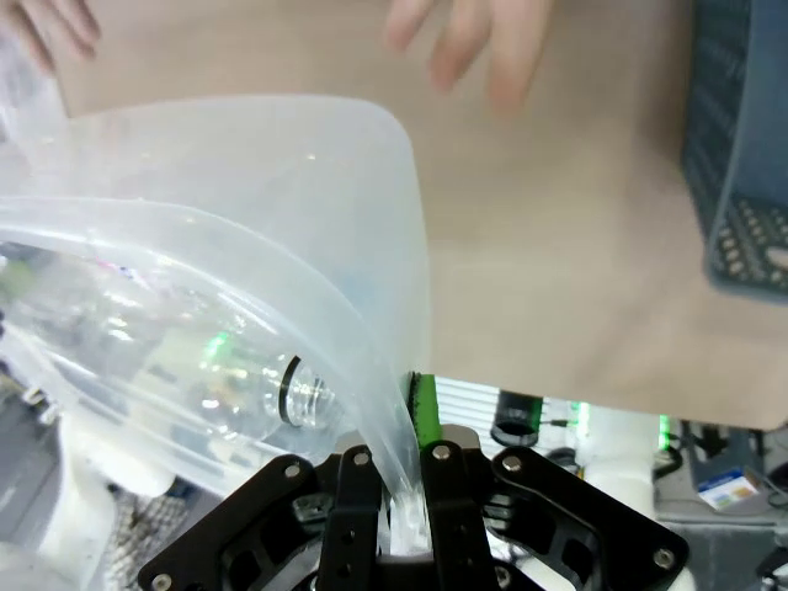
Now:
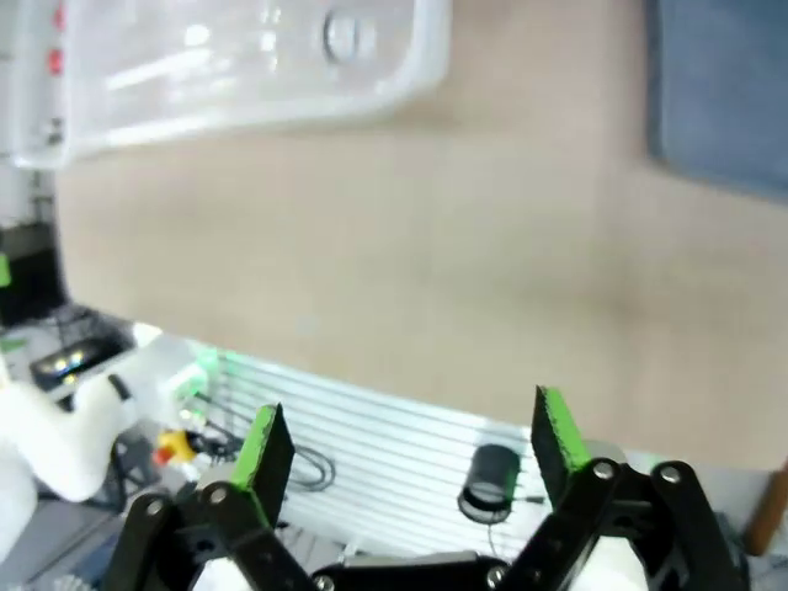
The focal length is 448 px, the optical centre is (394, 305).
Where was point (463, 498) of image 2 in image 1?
[495, 430]
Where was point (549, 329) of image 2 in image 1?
[568, 328]
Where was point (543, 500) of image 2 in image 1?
[566, 423]
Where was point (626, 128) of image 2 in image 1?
[660, 149]
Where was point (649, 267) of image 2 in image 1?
[669, 281]
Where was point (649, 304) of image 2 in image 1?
[666, 311]
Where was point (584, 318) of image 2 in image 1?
[602, 320]
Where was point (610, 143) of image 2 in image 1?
[640, 165]
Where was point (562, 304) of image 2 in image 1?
[580, 310]
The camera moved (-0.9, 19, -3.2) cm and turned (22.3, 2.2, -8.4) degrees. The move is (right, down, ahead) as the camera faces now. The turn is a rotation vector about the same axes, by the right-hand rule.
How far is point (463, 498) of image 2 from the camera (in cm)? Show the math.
Same point in image 1: (495, 430)
Lens distortion: too large to triangulate
Depth by eye ≈ 58.7 cm
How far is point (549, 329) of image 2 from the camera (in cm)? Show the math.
Same point in image 1: (568, 328)
Lens distortion: too large to triangulate
Depth by eye ≈ 43.0 cm
